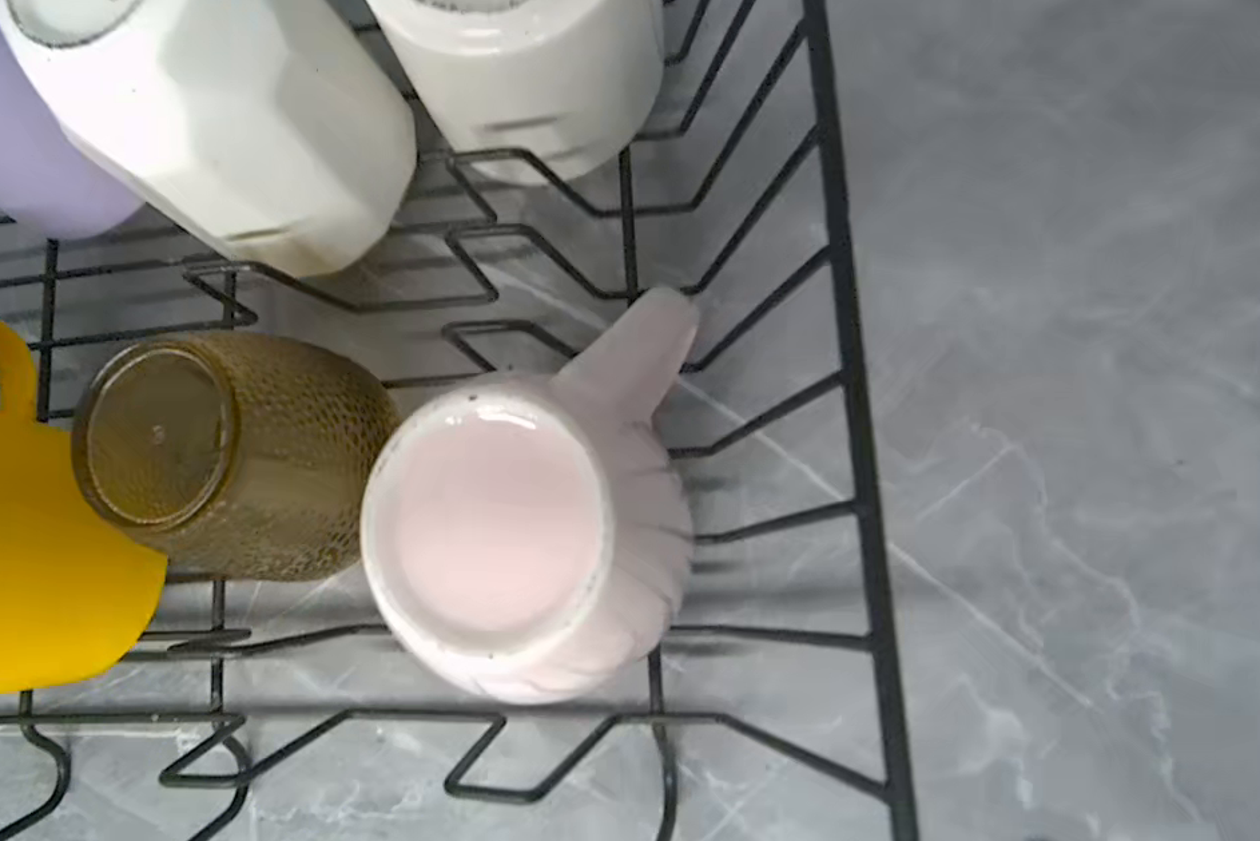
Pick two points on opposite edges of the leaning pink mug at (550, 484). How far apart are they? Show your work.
Actual size ≈ 6.5 cm
Edges: (496, 375), (638, 661)
Apparent size = √((638 − 496)² + (661 − 375)²) = 319 px
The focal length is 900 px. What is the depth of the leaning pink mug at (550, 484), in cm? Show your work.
Distance = focal length × actual size ÷ apparent size = 900 × 6.5 ÷ 319 = 18.3 cm
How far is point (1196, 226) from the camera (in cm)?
28.1
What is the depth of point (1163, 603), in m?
0.264
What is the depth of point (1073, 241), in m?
0.289
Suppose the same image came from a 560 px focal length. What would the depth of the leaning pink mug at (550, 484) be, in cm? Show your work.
Distance = focal length × actual size ÷ apparent size = 560 × 6.5 ÷ 319 = 11.4 cm
